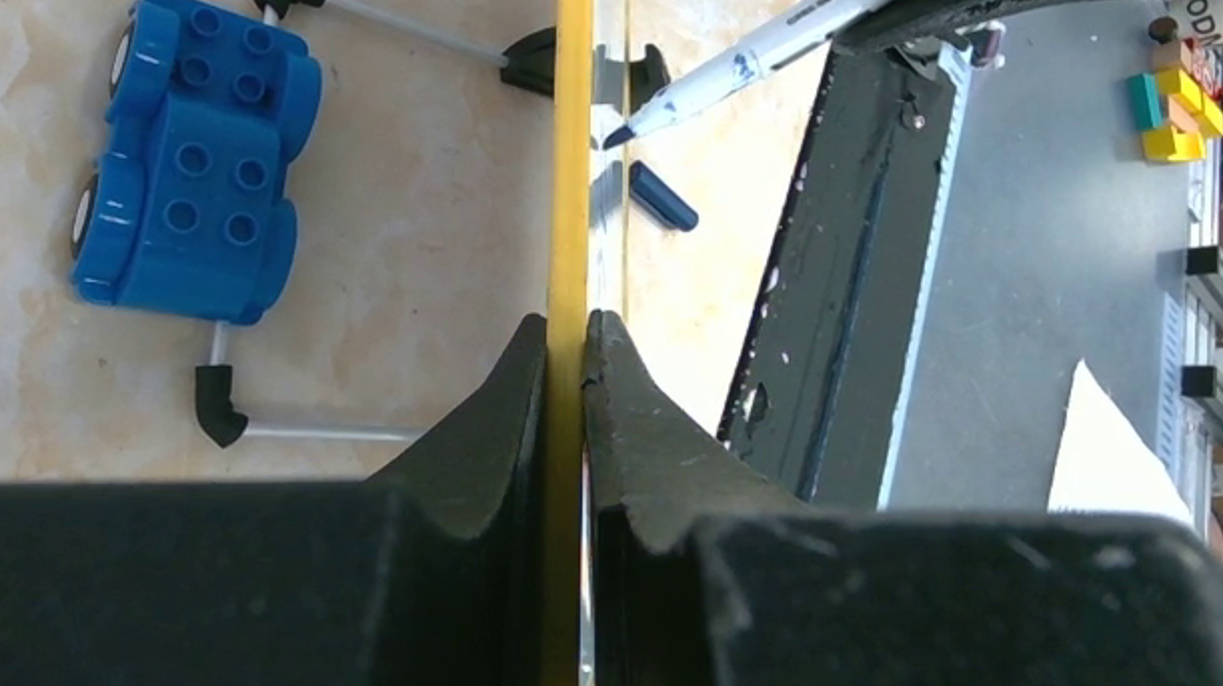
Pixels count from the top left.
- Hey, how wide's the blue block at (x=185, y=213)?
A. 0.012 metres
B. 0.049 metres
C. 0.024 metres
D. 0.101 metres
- B
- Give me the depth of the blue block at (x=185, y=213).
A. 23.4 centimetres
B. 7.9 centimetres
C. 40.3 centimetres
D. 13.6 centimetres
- A
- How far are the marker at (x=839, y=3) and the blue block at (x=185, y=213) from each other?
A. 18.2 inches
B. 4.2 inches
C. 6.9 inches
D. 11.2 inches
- C
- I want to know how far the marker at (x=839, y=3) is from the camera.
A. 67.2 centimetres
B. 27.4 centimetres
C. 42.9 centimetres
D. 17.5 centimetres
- D
